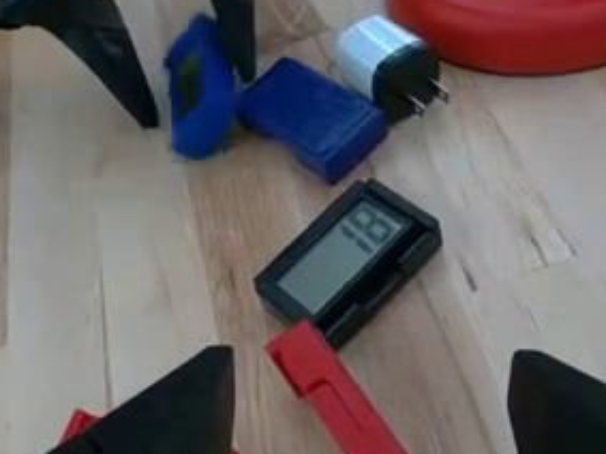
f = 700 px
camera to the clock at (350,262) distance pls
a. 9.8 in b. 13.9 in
a

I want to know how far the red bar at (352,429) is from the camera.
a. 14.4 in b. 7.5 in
b

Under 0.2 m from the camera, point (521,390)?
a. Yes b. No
a

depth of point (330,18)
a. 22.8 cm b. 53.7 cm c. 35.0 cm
c

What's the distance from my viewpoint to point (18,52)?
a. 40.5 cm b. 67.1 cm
a

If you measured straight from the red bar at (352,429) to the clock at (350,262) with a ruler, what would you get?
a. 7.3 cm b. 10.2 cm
a

